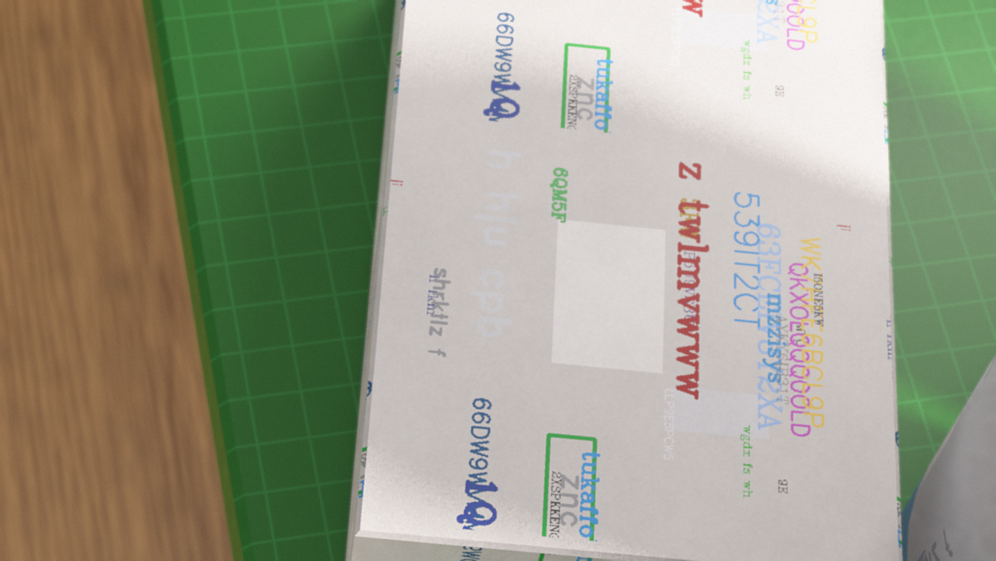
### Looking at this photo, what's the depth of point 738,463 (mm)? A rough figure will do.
407 mm

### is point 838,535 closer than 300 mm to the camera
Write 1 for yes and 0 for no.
0

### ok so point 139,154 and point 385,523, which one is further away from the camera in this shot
point 139,154

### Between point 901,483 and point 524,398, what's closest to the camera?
point 524,398

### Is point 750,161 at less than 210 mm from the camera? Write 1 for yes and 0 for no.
0

